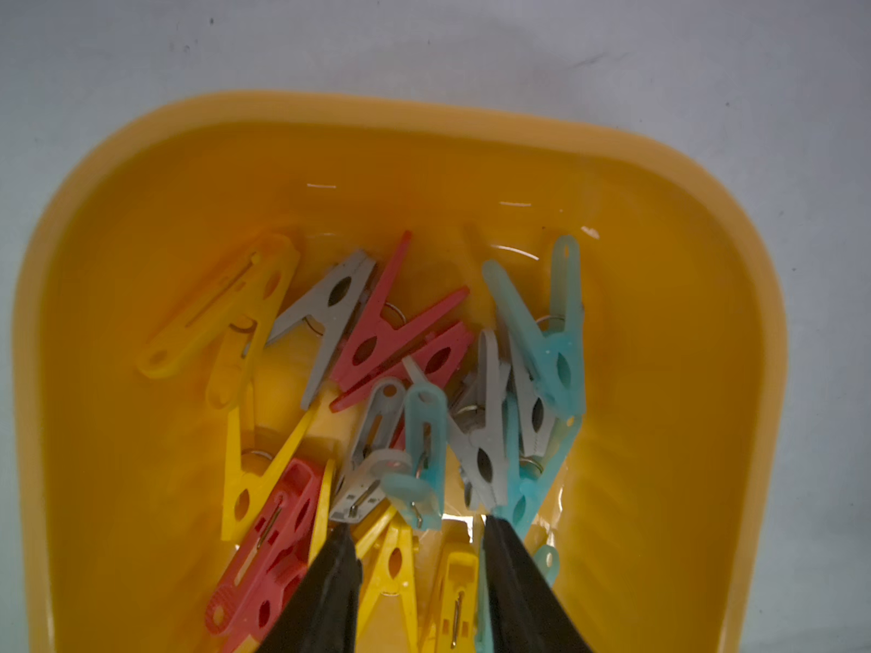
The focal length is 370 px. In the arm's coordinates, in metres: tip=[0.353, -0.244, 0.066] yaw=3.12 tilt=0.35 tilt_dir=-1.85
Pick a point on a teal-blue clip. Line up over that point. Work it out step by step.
Teal-blue clip: pixel (413, 493)
Spot straight below the gripper: (400, 487)
Offset right in the picture ≈ 0.004 m
Offset up in the picture ≈ -0.002 m
Picture right, in the arm's axes = (cos(yaw), sin(yaw)) = (cos(3.12), sin(3.12)) = (-1.000, 0.022)
Picture up, in the arm's axes = (-sin(yaw), cos(yaw)) = (-0.022, -1.000)
Move = offset right × picture right + offset up × picture up = 0.004 × (-1.000, 0.022) + (-0.002) × (-0.022, -1.000) = (-0.004, 0.002) m
New position = tip + move = (0.353, -0.244) + (-0.004, 0.002) = (0.349, -0.242) m
Distance to move = √((-0.004)² + 0.002²) = 0.004 m
Lined up before the move (within 0.02 m)? 0.004 < 0.02, so yes
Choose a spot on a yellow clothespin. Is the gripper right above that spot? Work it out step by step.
Yellow clothespin: pixel (232, 311)
Spot straight below the gripper: (400, 487)
Offset right in the picture ≈ -0.051 m
Offset up in the picture ≈ 0.052 m
Picture right, in the arm's axes = (cos(yaw), sin(yaw)) = (cos(3.12), sin(3.12)) = (-1.000, 0.022)
Picture up, in the arm's axes = (-sin(yaw), cos(yaw)) = (-0.022, -1.000)
Move = offset right × picture right + offset up × picture up = -0.051 × (-1.000, 0.022) + 0.052 × (-0.022, -1.000) = (0.050, -0.053) m
New position = tip + move = (0.353, -0.244) + (0.050, -0.053) = (0.403, -0.297) m
Distance to move = √(0.050² + (-0.053)²) = 0.073 m
Lined up (within 0.02 m)? 0.073 ≥ 0.02, so no
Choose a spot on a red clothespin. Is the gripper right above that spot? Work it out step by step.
Red clothespin: pixel (264, 572)
Spot straight below the gripper: (400, 487)
Offset right in the picture ≈ -0.045 m
Offset up in the picture ≈ -0.031 m
Picture right, in the arm's axes = (cos(yaw), sin(yaw)) = (cos(3.12), sin(3.12)) = (-1.000, 0.022)
Picture up, in the arm's axes = (-sin(yaw), cos(yaw)) = (-0.022, -1.000)
Move = offset right × picture right + offset up × picture up = -0.045 × (-1.000, 0.022) + (-0.031) × (-0.022, -1.000) = (0.046, 0.030) m
New position = tip + move = (0.353, -0.244) + (0.046, 0.030) = (0.399, -0.214) m
Distance to move = √(0.046² + 0.030²) = 0.055 m
Lined up (within 0.02 m)? 0.055 ≥ 0.02, so no
